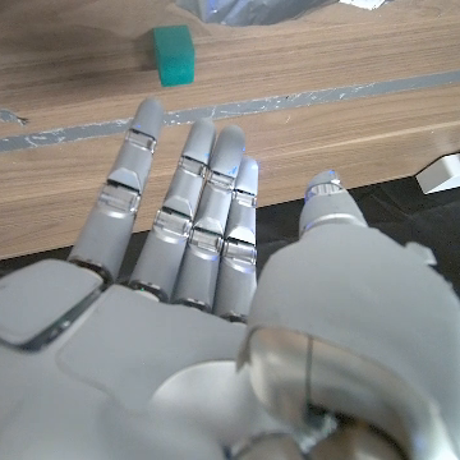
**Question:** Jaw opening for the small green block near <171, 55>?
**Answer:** Looks like 2.7 cm.

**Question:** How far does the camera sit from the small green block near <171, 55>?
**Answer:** 20.0 cm from the camera.

